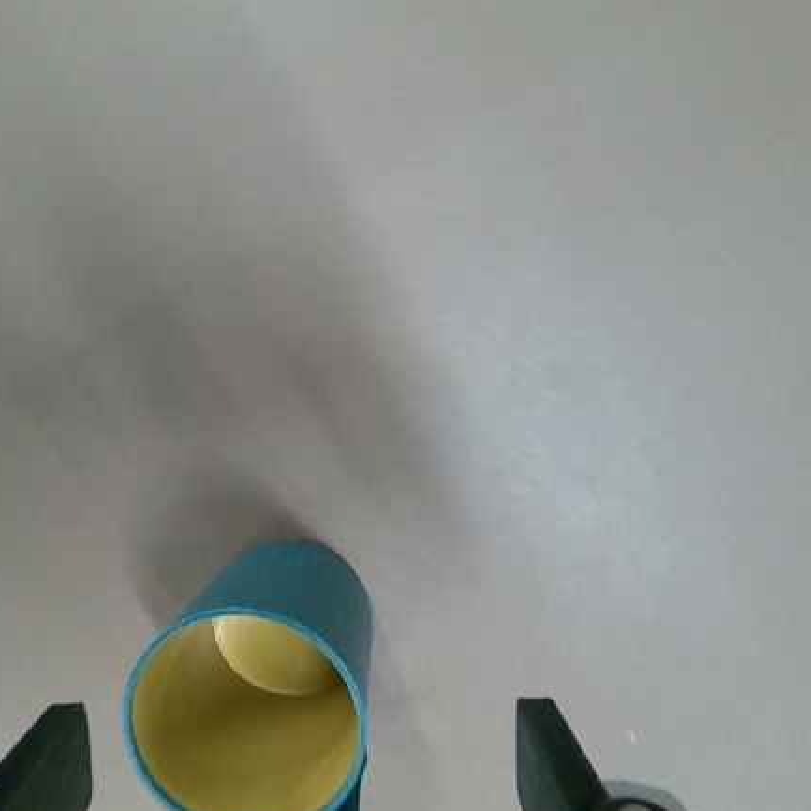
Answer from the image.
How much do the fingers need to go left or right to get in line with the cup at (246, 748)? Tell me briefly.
Estimate: 2.8 cm left.

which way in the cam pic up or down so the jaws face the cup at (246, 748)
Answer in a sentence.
Shift down.

